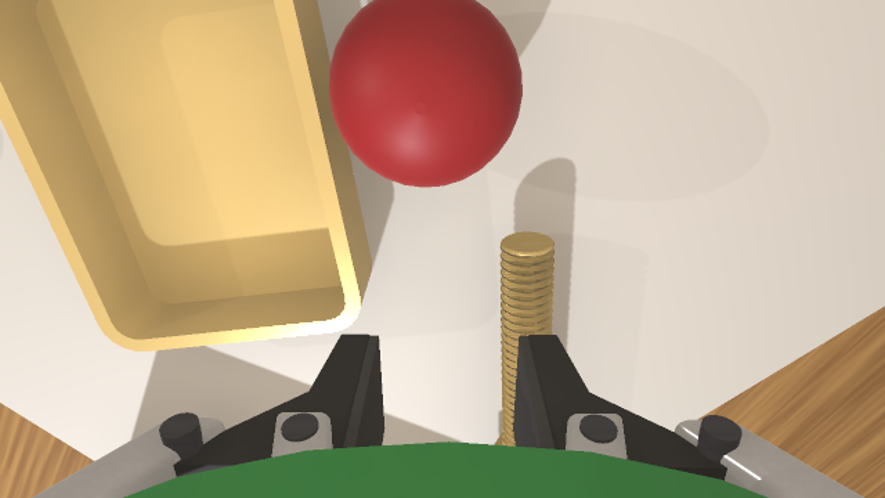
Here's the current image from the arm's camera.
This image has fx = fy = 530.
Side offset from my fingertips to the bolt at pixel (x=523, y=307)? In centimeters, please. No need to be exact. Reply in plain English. The left/right displacement of the bolt at pixel (x=523, y=307) relative to the tool tip is 3 centimeters to the right.
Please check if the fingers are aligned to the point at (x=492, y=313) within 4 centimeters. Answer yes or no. no
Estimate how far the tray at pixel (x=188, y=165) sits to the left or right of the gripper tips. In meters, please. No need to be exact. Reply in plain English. Centering the tool tip on the tray at pixel (x=188, y=165) calls for a sideways translation of 0.10 meters to the left.
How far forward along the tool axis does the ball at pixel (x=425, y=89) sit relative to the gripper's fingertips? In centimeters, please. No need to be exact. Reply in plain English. The gripper's remaining advance to be level with the ball at pixel (x=425, y=89) is 6 centimeters.
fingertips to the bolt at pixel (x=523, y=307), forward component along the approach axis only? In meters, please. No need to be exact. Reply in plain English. Along where the gripper points, the separation between its tips and the bolt at pixel (x=523, y=307) is 0.09 meters.
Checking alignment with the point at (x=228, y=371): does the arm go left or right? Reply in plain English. In the photo, the point at (x=228, y=371) is found to the left of the gripper.
